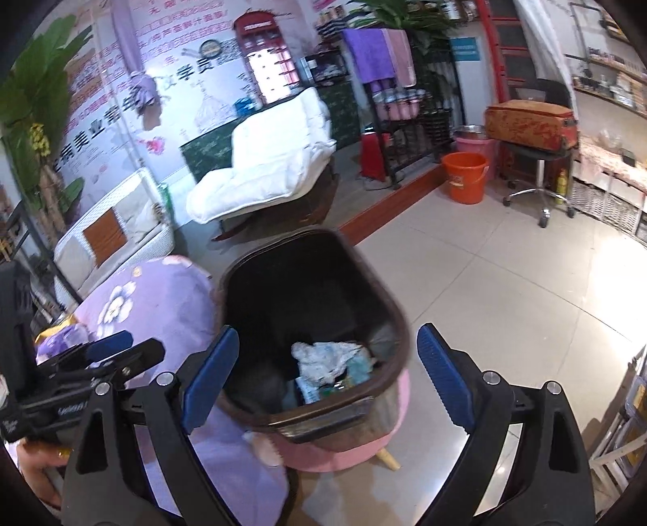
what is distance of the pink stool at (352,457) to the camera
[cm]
35.5 cm.
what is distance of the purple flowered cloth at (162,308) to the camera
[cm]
28.6 cm.
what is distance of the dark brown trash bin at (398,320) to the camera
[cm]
22.2 cm.
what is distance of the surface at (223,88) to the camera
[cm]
199.2 cm.
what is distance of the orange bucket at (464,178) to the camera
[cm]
122.2 cm.
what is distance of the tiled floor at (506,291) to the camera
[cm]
81.4 cm.
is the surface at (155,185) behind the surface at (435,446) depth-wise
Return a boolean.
True
